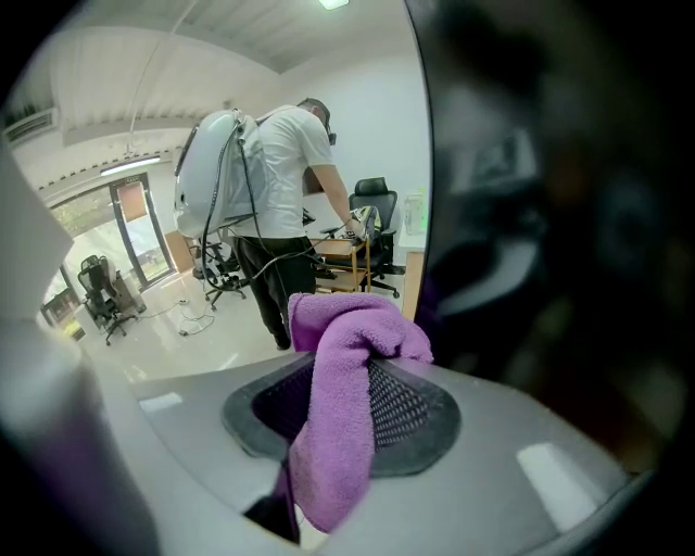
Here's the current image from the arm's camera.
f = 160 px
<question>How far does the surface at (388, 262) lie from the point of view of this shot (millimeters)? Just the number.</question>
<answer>1297</answer>
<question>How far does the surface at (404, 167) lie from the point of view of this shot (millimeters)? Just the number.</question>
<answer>1295</answer>
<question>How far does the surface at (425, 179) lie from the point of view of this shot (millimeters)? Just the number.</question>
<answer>1284</answer>
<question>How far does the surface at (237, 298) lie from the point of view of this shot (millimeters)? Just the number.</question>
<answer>1697</answer>
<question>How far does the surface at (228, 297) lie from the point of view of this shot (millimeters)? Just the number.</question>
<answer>1732</answer>
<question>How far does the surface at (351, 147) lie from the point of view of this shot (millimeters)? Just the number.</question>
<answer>1348</answer>
